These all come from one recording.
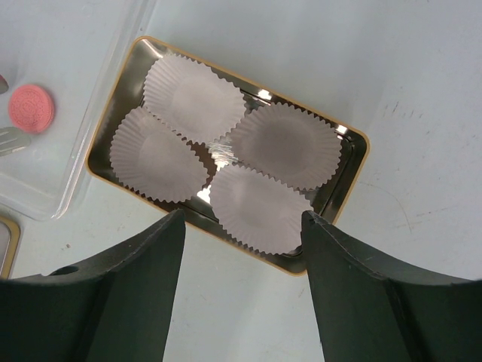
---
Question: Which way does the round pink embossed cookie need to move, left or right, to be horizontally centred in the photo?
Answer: right

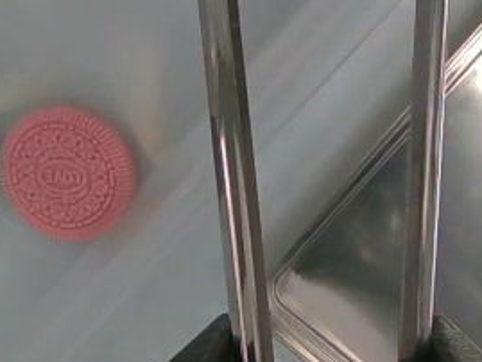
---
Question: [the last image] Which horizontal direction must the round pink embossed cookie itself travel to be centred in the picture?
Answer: right

